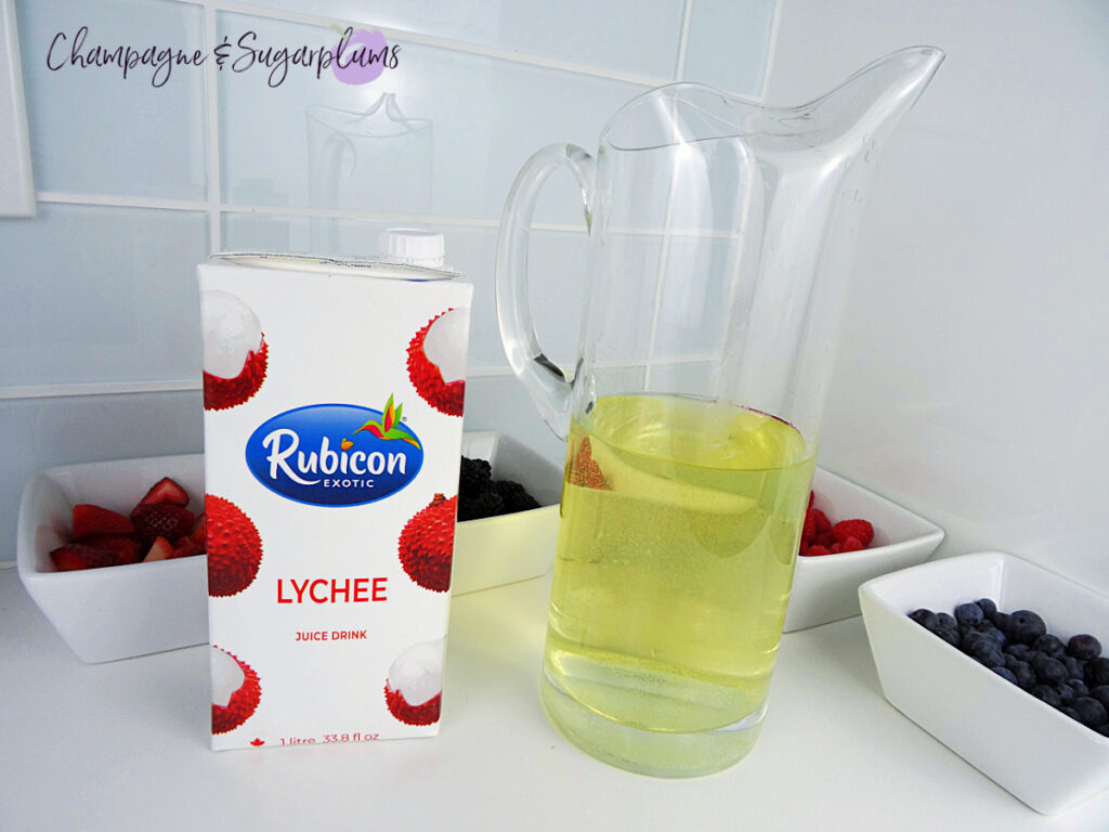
Query: I'd like the distance from the camera to the sliced strawberry at pixel (x=80, y=557). Measure in m.
Result: 0.530 m
Query: which is deeper the point at (x=485, y=108) or the juice carton at pixel (x=330, y=495)
Result: the point at (x=485, y=108)
Query: How far off is the glass pitcher at pixel (x=691, y=402) from the juice carton at pixel (x=330, y=495) in m?
Result: 0.154 m
